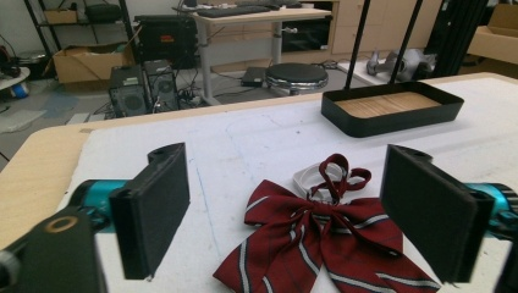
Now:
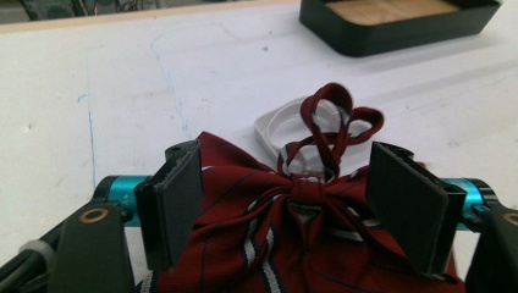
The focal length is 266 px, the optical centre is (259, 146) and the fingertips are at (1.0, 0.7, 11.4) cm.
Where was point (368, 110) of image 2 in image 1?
[362, 170]
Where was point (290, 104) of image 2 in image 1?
[313, 166]
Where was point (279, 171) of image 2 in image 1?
[307, 199]
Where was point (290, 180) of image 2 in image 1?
[313, 203]
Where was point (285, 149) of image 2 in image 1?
[310, 189]
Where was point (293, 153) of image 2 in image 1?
[314, 190]
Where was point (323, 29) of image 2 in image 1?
[336, 119]
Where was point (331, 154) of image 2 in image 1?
[337, 193]
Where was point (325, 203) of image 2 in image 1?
[332, 215]
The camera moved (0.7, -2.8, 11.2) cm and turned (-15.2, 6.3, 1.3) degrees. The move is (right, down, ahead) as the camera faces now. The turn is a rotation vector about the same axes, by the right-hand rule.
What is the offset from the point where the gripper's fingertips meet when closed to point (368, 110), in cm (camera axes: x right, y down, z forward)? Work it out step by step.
Match in image 1: (362, 170)
Lens distortion: small
Without the rotation = (362, 170) rotated by (15.2, -6.3, -1.3) degrees = (330, 97)
Parallax in x = 330 - 368 = -38 px
Pixels from centre = 330 - 259 = 71 px
Depth = (focal length × move right - pixels from centre × move ahead) / parallax = (266 × 0.7 - 71 × 11.2) / (-38) = (186.2 - 795.2) / (-38) = -609 / (-38) = 16.0 cm
Right of the camera = (x - centre x) × depth / focal length = (368 - 259) × 16.0 / 266 = 6.6 cm
Down from the camera = (y - centre y) × depth / focal length = (110 - 146) × 16.0 / 266 = -2.2 cm
Offset = (right, down, depth) - fingertips = (6.6, -2.2, 16.0) - (1.0, 0.7, 11.4) = (5.6, -2.9, 4.6) cm
Is that point where the fingertips would close? no
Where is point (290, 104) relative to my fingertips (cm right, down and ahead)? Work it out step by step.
Match in image 1: (313, 166)
Lens distortion: small, but the parallax is too slight for a reliable depth
Depth ≈ 17.9 cm
Right of the camera = (x - centre x) × depth / focal length = (290 - 259) × 17.9 / 266 = 2.1 cm
Down from the camera = (y - centre y) × depth / focal length = (104 - 146) × 17.9 / 266 = -2.8 cm
Offset = (right, down, depth) - fingertips = (2.1, -2.8, 17.9) - (1.0, 0.7, 11.4) = (1.1, -3.5, 6.5) cm
Is that point where the fingertips would close? no
